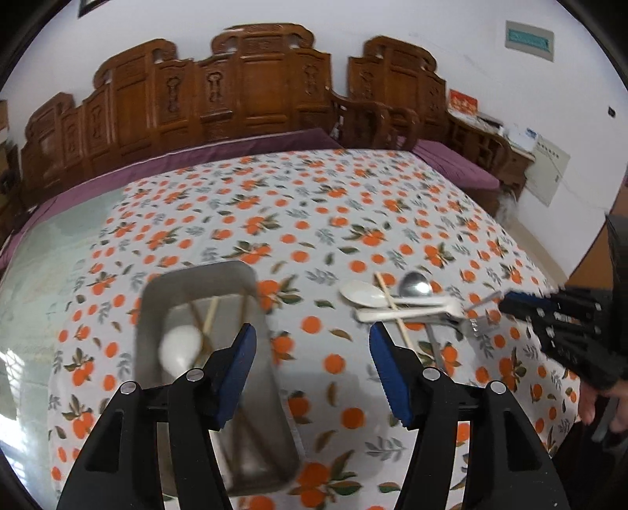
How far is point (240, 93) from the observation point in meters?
0.919

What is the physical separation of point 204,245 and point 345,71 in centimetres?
129.3

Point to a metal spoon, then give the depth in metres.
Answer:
[415, 284], 0.267 metres

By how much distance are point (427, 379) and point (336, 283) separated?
221 mm

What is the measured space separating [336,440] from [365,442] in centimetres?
2.6

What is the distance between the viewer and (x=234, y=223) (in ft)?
1.192

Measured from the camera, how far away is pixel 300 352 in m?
0.226

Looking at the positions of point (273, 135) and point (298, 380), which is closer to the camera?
point (298, 380)

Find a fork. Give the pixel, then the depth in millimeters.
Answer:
[476, 325], 250 millimeters

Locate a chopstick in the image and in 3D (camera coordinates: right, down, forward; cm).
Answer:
(403,329), at (9.8, 6.8, 24.5)

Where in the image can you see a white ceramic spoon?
[361,294]

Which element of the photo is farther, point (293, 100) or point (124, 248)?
point (293, 100)

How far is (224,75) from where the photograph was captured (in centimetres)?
84.4

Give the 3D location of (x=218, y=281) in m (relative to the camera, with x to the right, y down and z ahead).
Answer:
(-0.102, 0.015, 0.244)

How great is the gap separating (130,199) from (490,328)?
722 millimetres

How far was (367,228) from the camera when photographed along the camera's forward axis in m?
0.370

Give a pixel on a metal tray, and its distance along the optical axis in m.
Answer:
[156,297], 0.217 m

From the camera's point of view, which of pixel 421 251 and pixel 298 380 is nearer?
pixel 298 380

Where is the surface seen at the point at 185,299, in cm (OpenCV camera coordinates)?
(-14.7, 3.7, 24.6)

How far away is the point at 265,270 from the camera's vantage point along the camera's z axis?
298 mm

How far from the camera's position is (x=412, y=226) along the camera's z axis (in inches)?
15.05

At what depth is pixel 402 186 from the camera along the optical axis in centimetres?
48.9
